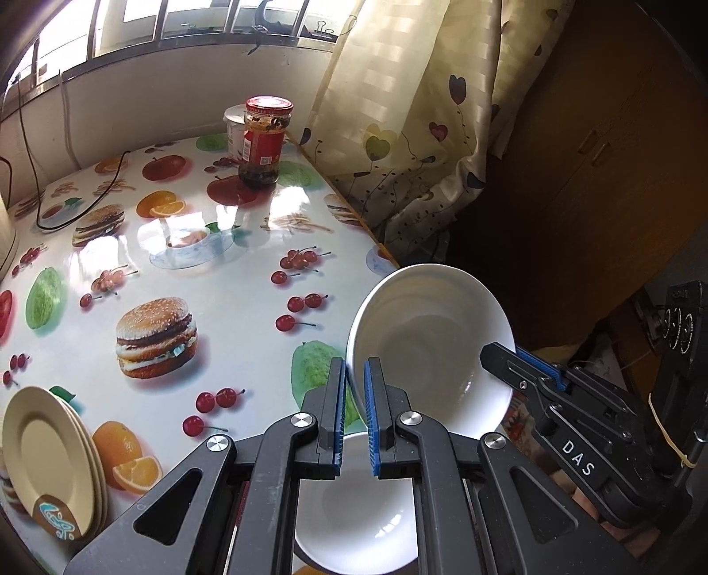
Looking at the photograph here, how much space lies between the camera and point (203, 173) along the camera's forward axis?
0.362 m

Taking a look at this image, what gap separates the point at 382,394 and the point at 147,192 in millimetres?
432

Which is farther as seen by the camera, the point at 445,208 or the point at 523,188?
the point at 523,188

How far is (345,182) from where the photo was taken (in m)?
0.542

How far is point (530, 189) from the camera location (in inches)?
27.13

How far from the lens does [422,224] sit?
1.836ft

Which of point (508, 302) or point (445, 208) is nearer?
point (445, 208)

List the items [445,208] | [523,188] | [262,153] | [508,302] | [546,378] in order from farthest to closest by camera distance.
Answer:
[508,302]
[523,188]
[445,208]
[262,153]
[546,378]

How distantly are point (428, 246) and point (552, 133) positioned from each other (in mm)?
573

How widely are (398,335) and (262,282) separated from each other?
0.185 metres

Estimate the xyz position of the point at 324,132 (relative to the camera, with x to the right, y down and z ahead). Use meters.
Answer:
(-0.056, -0.331, 0.476)

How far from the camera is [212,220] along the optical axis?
31.4 cm

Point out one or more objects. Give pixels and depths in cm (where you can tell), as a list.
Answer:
- white bowl (433, 348): 17.5 cm
- curtain (416, 111)
- white tub (232, 132): 35.0 cm
- red-lidded jar (263, 139): 30.9 cm

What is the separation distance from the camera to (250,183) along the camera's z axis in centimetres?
36.6

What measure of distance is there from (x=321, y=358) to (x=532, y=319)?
85.3 cm

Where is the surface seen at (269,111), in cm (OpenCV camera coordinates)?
(-10.6, -23.8, 27.7)

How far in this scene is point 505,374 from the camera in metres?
0.144

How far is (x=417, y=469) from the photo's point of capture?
6.5 centimetres
